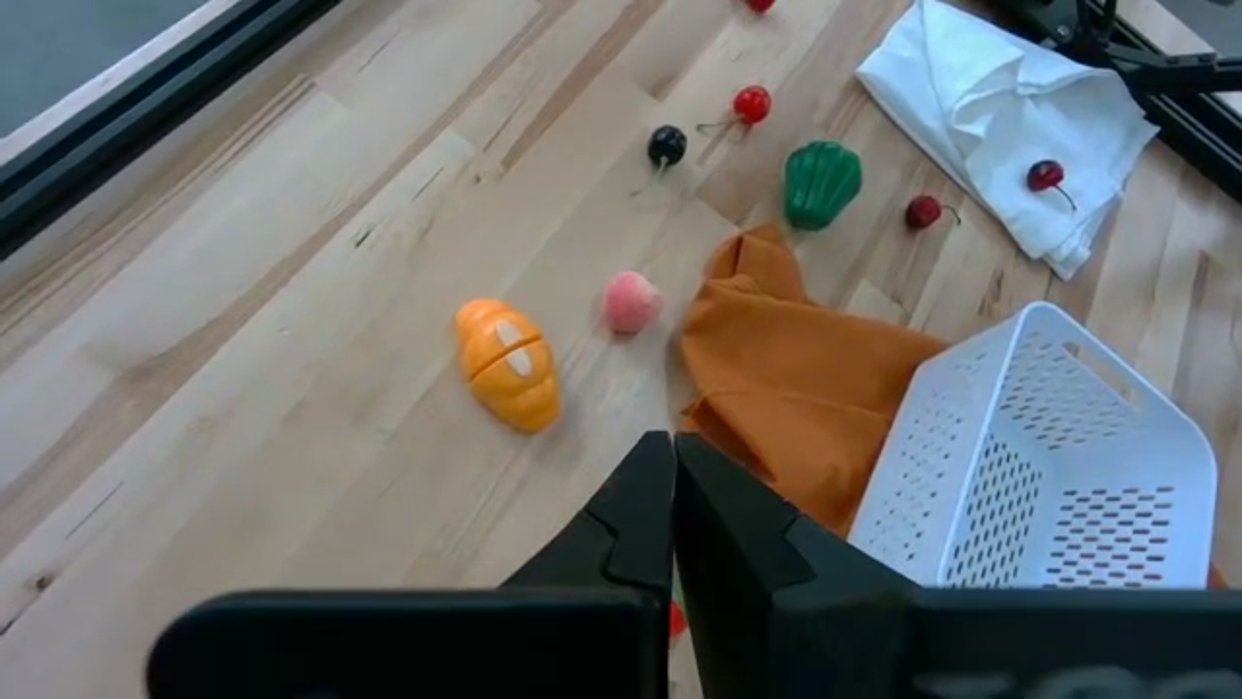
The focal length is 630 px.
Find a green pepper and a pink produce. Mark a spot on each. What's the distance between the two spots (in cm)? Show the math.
Green pepper: pixel (821, 166), depth ≈ 39.3 cm
Pink produce: pixel (631, 294), depth ≈ 33.9 cm
Difference across the image ≈ 14.7 cm
Depth difference = 39.3 − 33.9 = 5.4 cm
Distance = √(difference across the image² + depth difference²) = √(14.7² + 5.4²) = 15.7 cm
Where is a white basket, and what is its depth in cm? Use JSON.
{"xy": [1041, 488], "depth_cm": 40.9}
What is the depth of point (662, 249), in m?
0.384
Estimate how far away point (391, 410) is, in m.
0.310
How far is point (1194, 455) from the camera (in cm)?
34.7
